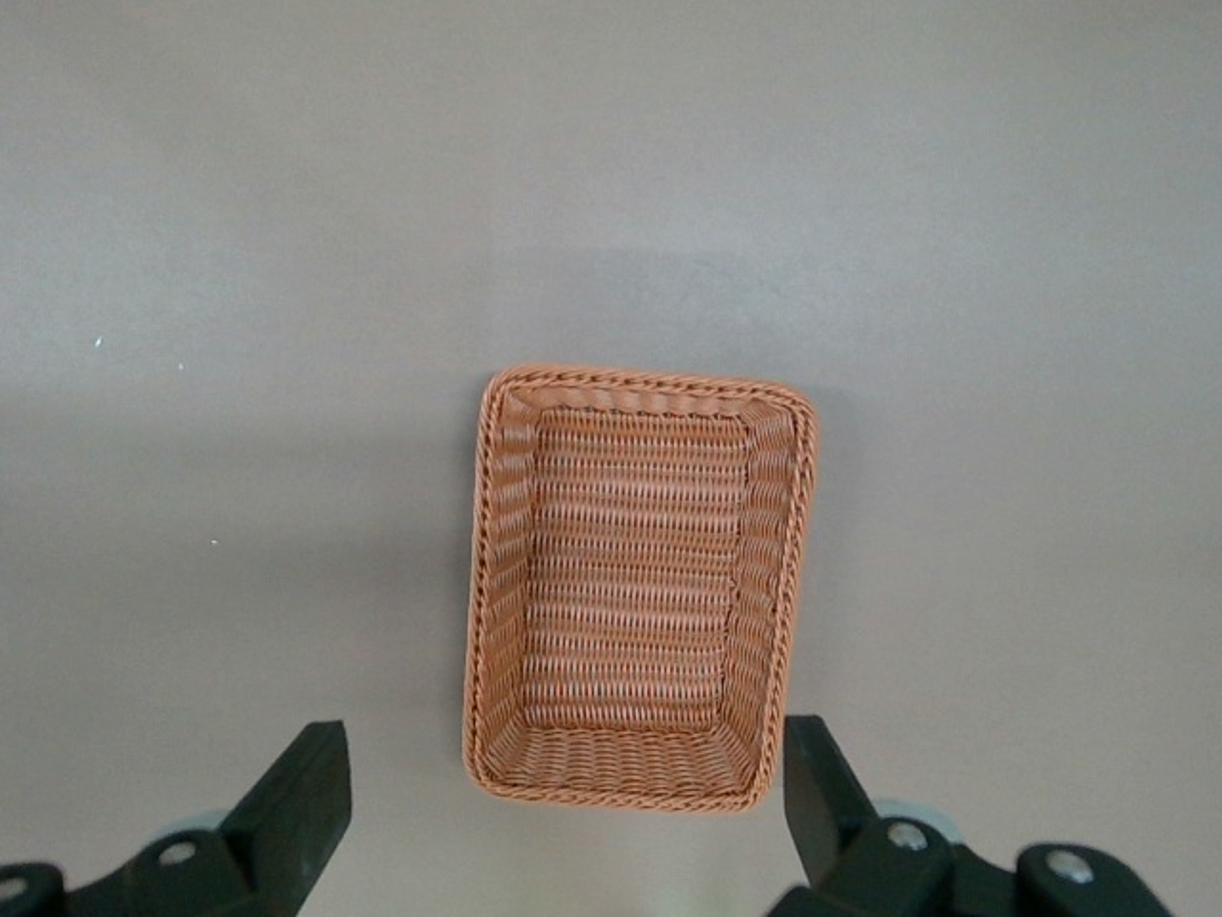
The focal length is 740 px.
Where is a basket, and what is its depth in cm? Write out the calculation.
Pixel: (642, 497)
Endpoints: (620, 805), (653, 373)
Apparent span = sqrt((653 - 620)^2 + (805 - 373)^2) = 433 px
Real span: about 33.4 cm
Depth = focal length * real span / apparent span = 740 * 33.4 / 433 = 57.1 cm
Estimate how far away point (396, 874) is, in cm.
65.5
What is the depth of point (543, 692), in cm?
62.5
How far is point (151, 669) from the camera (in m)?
0.628
